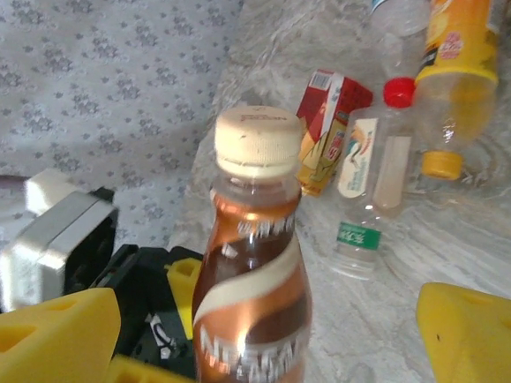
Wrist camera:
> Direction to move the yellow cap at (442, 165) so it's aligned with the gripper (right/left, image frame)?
left
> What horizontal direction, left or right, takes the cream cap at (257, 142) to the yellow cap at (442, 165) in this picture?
right
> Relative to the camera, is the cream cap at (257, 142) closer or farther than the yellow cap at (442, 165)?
closer
